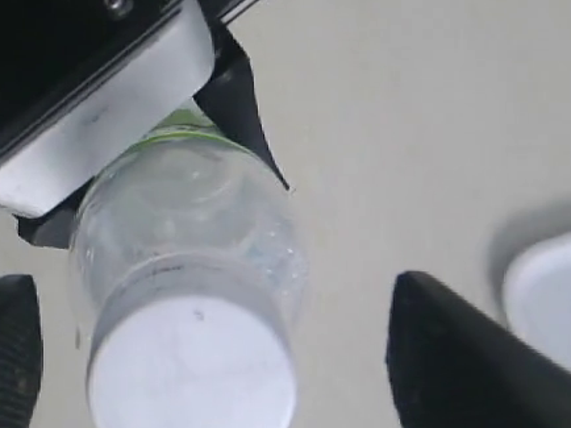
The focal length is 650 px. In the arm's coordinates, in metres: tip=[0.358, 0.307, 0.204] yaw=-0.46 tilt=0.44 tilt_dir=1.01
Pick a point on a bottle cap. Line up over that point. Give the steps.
Bottle cap: pixel (192, 383)
Going straight down, the gripper lands at: (218, 324)
Error right in the image: about -0.005 m
Error up in the image: about -0.009 m
Image right, in the arm's axes = (cos(yaw), sin(yaw)) = (cos(-0.46), sin(-0.46)) = (0.896, -0.444)
Image up, in the arm's axes = (-sin(yaw), cos(yaw)) = (0.444, 0.896)
Move = error right * image right + error up * image up = -0.005 * (0.896, -0.444) + (-0.009) * (0.444, 0.896) = (-0.008, -0.006) m
New position = tip + move = (0.358, 0.307) + (-0.008, -0.006) = (0.350, 0.301) m
Distance to move = sqrt((-0.008)^2 + (-0.006)^2) = 0.010 m
Lined up already (within 0.02 m)? 0.010 < 0.02, so yes
